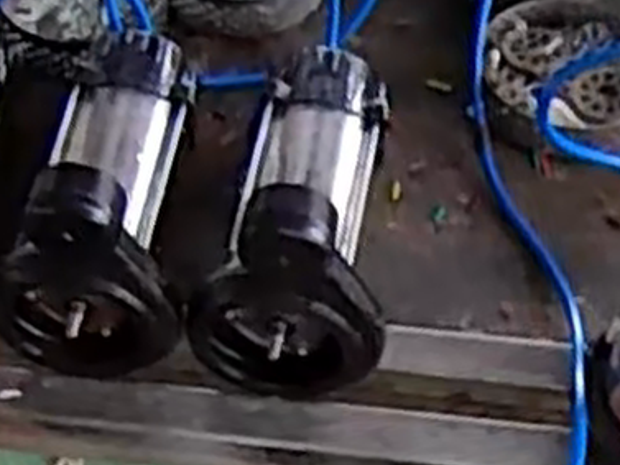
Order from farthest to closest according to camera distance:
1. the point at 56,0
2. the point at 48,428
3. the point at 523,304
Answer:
the point at 56,0, the point at 523,304, the point at 48,428

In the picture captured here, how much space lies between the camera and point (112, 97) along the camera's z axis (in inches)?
34.18

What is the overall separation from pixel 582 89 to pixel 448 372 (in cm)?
25.9

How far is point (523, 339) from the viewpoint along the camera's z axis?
0.880 metres

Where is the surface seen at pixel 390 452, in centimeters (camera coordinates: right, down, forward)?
(5.2, 14.2, 83.7)

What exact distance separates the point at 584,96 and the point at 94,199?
1.391 feet

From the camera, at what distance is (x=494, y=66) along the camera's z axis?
3.363ft

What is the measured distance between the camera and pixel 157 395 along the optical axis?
0.835 metres

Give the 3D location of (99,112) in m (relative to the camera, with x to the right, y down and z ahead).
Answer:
(-0.142, -0.081, 0.870)

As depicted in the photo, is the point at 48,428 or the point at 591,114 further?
the point at 591,114

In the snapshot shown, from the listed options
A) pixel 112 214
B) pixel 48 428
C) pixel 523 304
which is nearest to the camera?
pixel 112 214

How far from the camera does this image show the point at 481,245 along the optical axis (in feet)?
3.084

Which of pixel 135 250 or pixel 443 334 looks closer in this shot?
pixel 135 250

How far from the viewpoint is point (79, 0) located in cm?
103.4

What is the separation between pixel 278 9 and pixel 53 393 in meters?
0.375

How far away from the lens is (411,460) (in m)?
0.835

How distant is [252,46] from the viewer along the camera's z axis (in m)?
1.053

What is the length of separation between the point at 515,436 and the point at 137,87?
338 millimetres

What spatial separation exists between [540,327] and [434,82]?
0.227 metres

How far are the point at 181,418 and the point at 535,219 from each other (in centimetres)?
30.9

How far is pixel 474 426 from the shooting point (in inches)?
33.28

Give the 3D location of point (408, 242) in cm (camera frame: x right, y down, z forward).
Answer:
(6.9, 0.7, 92.7)

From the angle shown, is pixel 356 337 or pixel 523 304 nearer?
pixel 356 337
